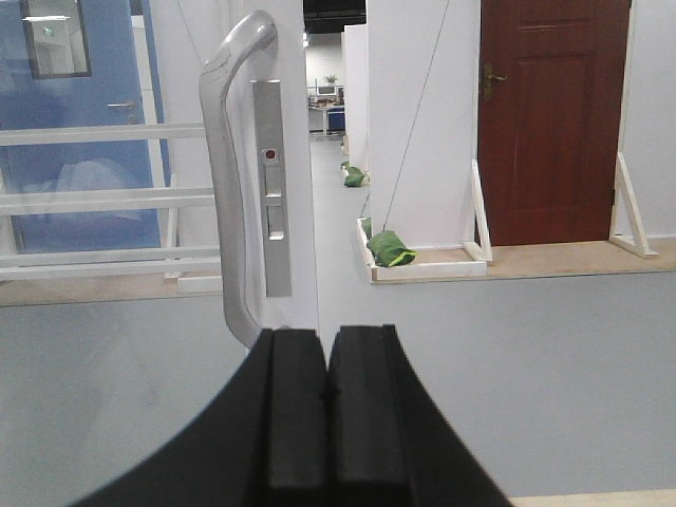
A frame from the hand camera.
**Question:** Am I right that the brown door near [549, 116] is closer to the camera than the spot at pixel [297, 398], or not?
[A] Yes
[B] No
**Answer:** B

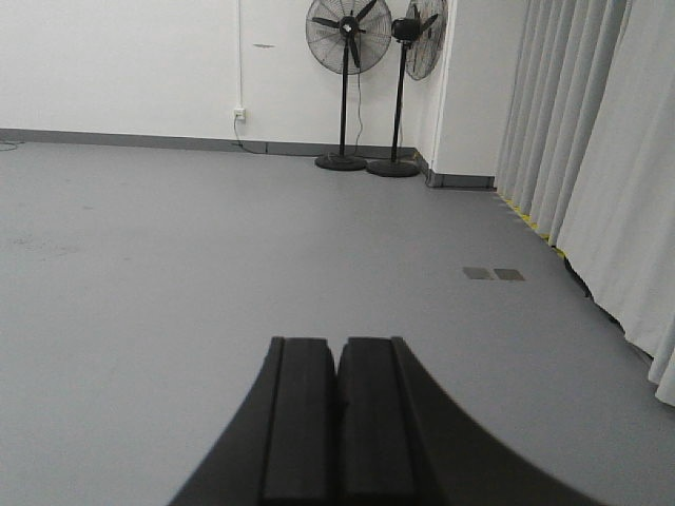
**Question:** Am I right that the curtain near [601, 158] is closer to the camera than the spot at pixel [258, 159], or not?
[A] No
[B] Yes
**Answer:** B

